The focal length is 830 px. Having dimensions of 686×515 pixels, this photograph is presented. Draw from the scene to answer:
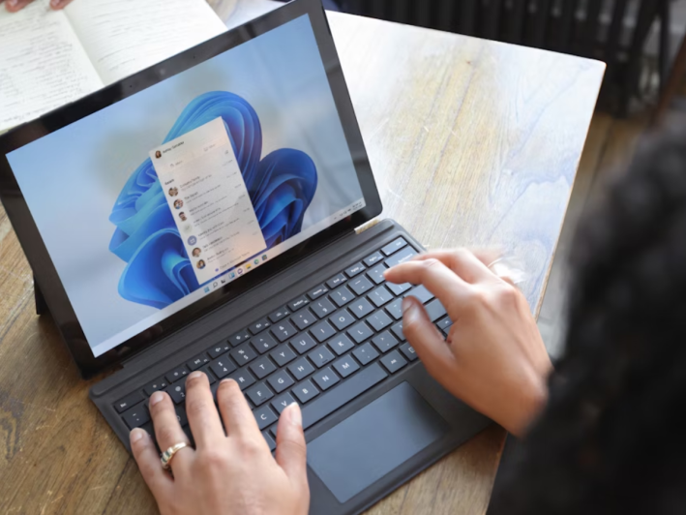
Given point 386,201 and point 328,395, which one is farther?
point 386,201

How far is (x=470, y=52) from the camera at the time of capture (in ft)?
3.60

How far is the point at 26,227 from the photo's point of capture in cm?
69

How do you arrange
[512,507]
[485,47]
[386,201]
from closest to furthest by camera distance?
[512,507] → [386,201] → [485,47]

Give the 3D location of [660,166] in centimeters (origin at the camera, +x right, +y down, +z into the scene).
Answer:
(9, -3, 25)

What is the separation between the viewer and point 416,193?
931 mm

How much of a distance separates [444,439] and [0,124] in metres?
0.63

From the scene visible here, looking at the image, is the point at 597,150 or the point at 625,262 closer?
the point at 625,262

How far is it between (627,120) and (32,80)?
161 cm

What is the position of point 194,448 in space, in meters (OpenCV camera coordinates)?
(-0.12, 0.16, 0.69)

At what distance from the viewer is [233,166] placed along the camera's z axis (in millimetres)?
774

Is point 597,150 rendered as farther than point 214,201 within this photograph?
Yes

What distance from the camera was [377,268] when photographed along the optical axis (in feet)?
2.75

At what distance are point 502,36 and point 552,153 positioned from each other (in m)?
1.20

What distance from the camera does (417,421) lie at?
2.37 feet

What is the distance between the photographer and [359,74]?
1.07 m

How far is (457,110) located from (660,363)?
0.80 meters

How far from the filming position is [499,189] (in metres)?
0.93

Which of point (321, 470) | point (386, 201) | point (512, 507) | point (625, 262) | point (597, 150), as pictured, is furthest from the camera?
point (597, 150)

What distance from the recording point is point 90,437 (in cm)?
71

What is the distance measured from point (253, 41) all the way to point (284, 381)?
314 millimetres

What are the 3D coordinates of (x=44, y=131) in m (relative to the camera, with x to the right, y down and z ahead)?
(-0.25, -0.10, 0.68)

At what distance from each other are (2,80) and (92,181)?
0.40 meters
